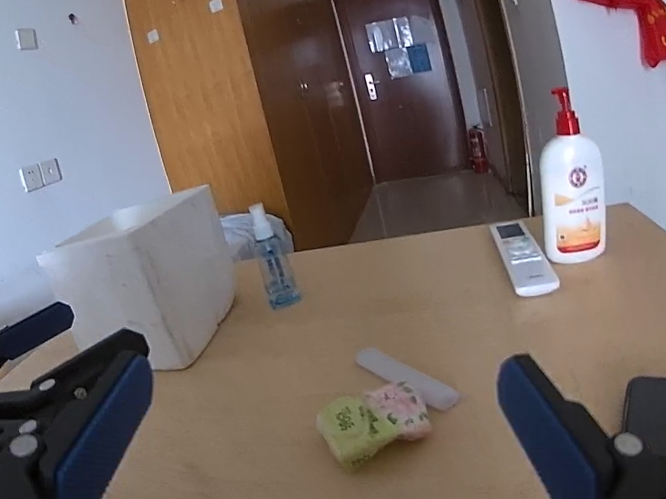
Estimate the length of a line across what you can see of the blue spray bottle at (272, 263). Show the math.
Actual size ≈ 12.8 cm
Opposite edges: (254, 205), (286, 305)
Size in the image = √((286 − 254)² + (305 − 205)²) = 105 px
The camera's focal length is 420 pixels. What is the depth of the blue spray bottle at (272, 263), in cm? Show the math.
Distance from the camera = focal length × actual size / size in the image = 420 × 12.8 / 105 = 51.2 cm
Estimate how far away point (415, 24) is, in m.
3.615
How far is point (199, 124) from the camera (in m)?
1.821
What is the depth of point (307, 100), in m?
2.423
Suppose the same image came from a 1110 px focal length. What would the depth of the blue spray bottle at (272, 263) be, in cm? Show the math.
Distance from the camera = focal length × actual size / size in the image = 1110 × 12.8 / 105 = 135.3 cm
